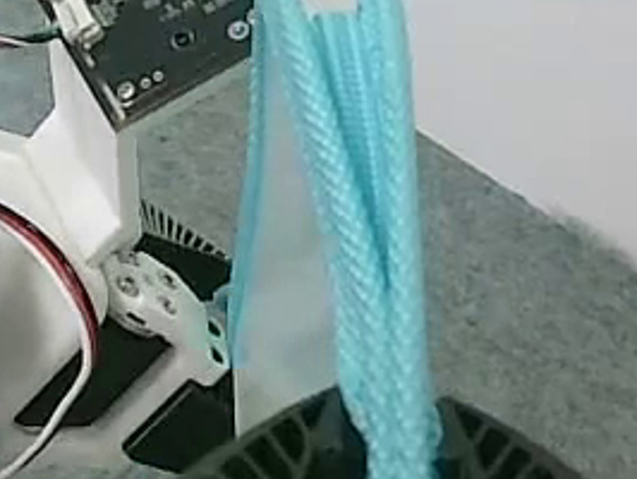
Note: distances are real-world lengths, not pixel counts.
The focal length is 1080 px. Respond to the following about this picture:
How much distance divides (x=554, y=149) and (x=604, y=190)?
37mm

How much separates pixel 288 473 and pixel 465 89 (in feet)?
1.746

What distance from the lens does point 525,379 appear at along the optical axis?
0.531 metres

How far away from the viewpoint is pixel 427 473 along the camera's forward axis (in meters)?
0.119

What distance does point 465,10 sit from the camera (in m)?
0.598

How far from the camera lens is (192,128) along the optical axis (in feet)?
2.046

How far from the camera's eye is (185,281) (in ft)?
1.004

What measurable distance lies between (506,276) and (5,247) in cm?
37.2

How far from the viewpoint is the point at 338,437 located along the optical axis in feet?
0.391

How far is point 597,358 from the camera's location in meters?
0.548

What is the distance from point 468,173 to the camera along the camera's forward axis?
2.068 ft

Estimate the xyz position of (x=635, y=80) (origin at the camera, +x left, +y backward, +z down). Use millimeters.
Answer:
(-165, -547, -84)

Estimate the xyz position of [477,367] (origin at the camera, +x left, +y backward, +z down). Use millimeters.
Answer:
(-79, -532, 64)

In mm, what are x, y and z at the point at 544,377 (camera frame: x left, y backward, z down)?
(-113, -535, 70)

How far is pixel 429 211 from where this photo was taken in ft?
1.977
